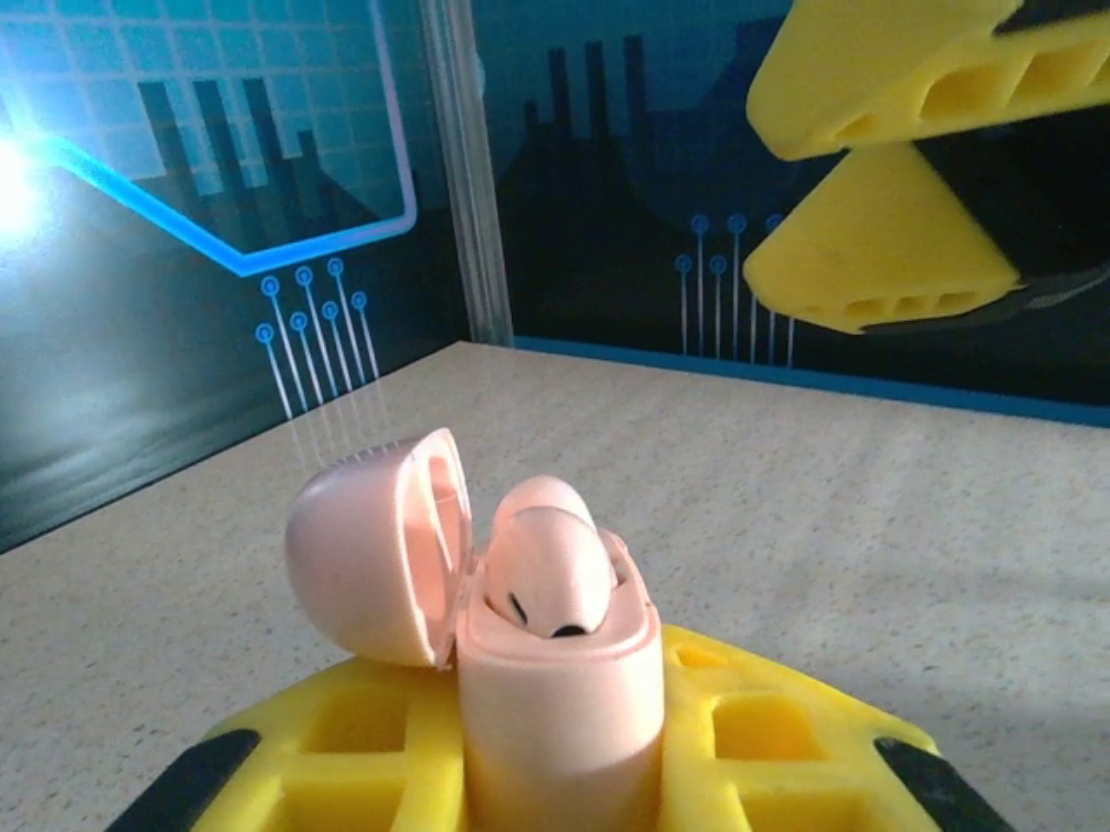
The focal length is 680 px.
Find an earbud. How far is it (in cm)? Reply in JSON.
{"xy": [548, 571], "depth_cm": 6.4}
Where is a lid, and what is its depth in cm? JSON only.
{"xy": [378, 533], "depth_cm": 6.1}
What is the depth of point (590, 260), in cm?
73.7
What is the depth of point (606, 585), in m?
0.066
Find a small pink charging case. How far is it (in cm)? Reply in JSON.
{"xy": [387, 571], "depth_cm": 6.0}
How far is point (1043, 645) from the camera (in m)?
0.300
